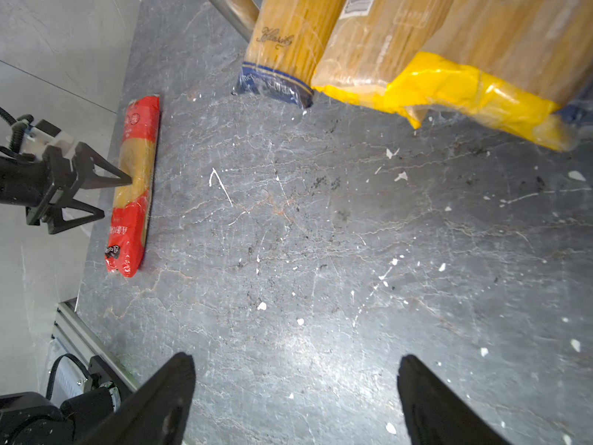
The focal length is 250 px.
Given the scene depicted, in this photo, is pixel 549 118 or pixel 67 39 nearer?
pixel 549 118

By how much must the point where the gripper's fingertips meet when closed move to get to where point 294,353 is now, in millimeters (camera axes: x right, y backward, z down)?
(-1, -168, 79)

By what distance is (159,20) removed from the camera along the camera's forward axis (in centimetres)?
48.6

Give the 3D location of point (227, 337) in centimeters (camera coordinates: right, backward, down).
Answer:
(-8.7, -31.2, 13.5)

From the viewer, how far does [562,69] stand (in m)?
0.109

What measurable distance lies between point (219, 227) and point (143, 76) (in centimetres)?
37.6

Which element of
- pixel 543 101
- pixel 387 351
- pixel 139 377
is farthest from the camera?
pixel 139 377

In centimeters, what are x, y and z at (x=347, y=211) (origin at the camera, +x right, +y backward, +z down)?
(5.0, -25.1, -1.0)

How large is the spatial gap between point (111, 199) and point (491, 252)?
2.028 feet

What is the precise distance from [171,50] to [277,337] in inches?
19.38

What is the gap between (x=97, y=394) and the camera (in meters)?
0.386

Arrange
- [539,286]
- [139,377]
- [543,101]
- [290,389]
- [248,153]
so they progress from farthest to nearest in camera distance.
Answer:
1. [139,377]
2. [248,153]
3. [290,389]
4. [539,286]
5. [543,101]

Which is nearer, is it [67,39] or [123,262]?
[123,262]

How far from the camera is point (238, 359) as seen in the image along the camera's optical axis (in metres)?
0.298

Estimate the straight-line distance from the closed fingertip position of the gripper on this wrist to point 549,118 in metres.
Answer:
0.150

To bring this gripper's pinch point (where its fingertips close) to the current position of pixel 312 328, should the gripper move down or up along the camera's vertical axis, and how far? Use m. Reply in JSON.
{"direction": "down", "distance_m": 0.051}

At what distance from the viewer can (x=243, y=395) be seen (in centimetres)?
28.9

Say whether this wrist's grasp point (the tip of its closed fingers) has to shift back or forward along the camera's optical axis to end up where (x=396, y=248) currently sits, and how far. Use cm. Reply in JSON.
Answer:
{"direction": "forward", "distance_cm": 12.9}

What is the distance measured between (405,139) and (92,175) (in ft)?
1.335

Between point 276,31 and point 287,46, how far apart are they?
0.017 metres

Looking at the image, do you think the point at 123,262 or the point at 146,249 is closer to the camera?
the point at 123,262

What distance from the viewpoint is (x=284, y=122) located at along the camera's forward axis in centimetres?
30.3

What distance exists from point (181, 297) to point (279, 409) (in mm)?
198

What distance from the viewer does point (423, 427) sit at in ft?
0.250

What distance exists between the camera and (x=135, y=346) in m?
0.408

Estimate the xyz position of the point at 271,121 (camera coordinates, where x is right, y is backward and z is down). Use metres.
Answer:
(-0.032, -0.314, -0.118)

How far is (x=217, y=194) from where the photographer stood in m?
0.349
